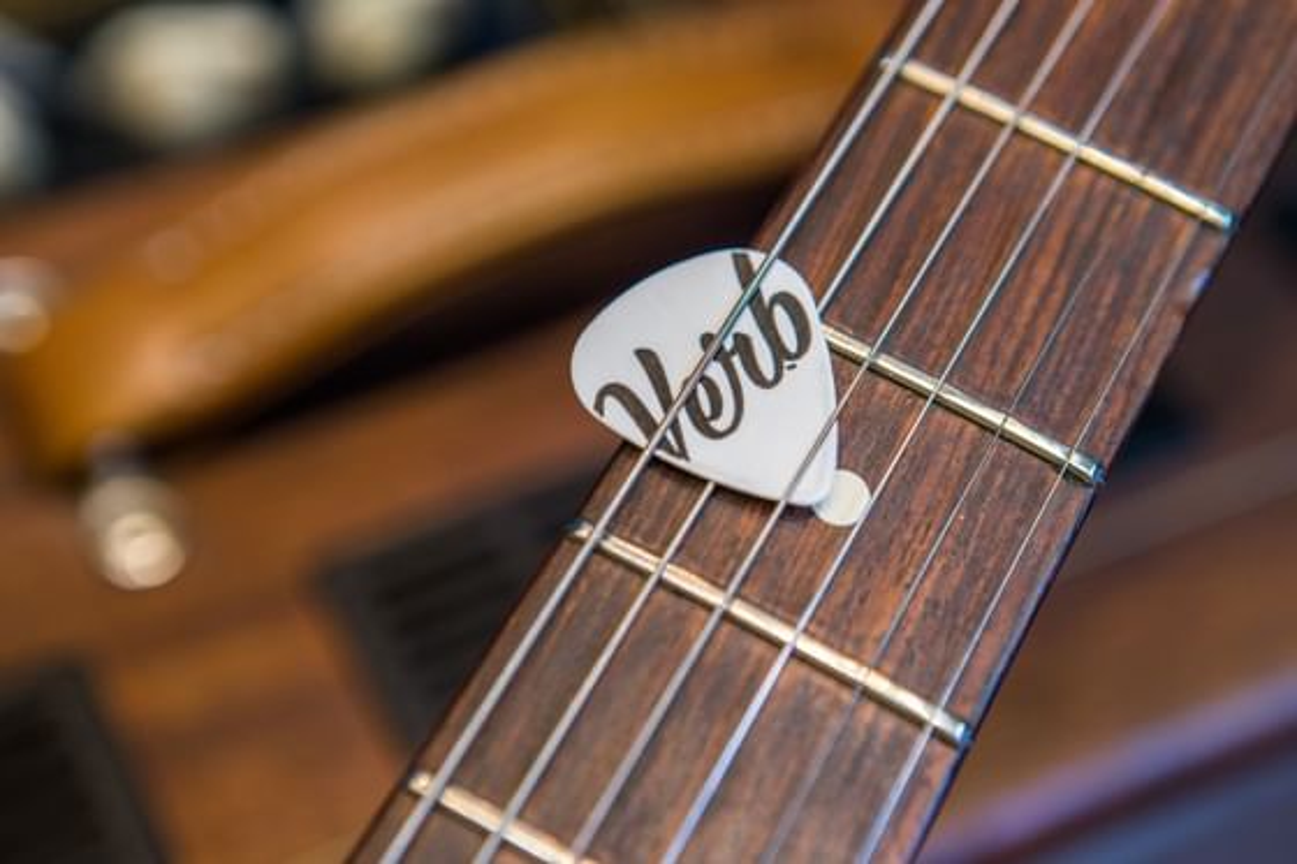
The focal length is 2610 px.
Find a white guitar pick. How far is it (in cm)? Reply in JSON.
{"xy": [735, 385], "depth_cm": 27.5}
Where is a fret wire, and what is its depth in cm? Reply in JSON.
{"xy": [783, 633], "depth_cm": 26.7}
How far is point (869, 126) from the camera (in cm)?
30.0
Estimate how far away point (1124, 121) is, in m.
0.307
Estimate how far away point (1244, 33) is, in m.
0.318
